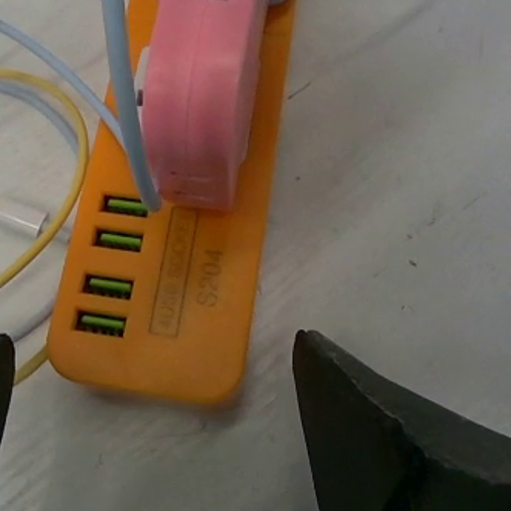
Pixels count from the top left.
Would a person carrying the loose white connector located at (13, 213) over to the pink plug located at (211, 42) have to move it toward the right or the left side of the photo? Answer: right
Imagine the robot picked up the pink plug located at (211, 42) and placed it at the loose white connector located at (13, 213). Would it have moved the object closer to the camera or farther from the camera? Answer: farther
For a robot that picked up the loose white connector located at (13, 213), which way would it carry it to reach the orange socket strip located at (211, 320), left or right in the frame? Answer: right
